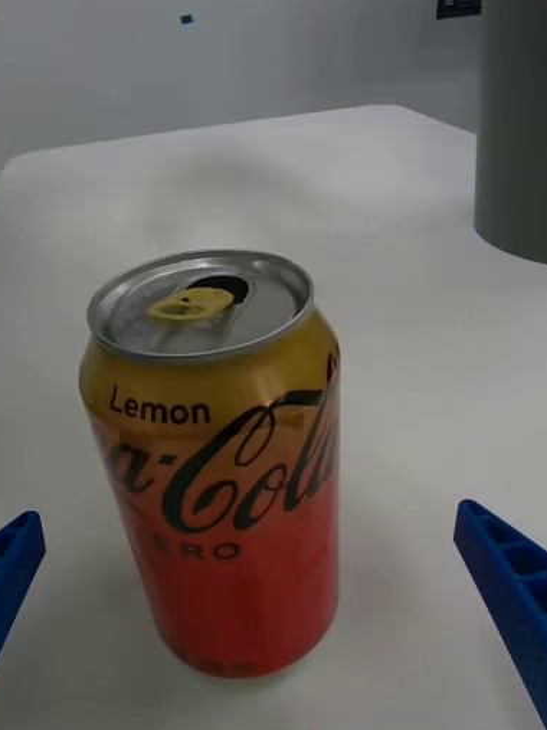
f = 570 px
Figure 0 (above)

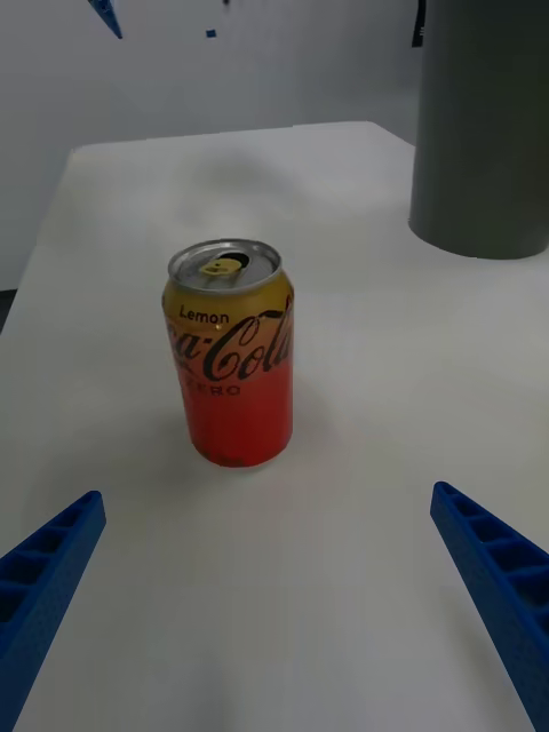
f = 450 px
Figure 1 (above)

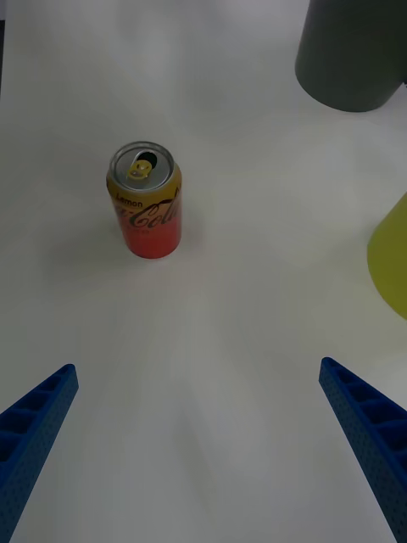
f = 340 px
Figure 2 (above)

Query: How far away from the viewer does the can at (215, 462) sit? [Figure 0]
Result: 4.8 in, roughly.
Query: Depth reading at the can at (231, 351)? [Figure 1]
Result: Roughly 8.1 in from the viewpoint.
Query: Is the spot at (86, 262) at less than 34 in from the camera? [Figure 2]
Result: yes
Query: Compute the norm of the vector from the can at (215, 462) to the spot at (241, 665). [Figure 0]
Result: It's about 3.4 in.
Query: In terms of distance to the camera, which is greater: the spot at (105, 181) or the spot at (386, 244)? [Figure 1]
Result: It's the spot at (105, 181).
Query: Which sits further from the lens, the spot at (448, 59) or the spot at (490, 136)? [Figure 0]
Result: That's the spot at (448, 59).
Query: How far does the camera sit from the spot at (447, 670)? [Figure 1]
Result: Approximately 7.3 in.
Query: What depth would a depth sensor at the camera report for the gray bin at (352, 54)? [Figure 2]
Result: I'd say 16.4 in.
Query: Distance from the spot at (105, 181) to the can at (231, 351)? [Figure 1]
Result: The distance is about 24.2 in.
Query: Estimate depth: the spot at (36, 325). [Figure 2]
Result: Somewhere near 13.0 in.
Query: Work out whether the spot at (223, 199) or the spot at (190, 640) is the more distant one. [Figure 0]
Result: It's the spot at (223, 199).
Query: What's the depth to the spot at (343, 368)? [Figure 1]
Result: I'd say 13.4 in.
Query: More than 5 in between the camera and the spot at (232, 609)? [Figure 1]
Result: yes
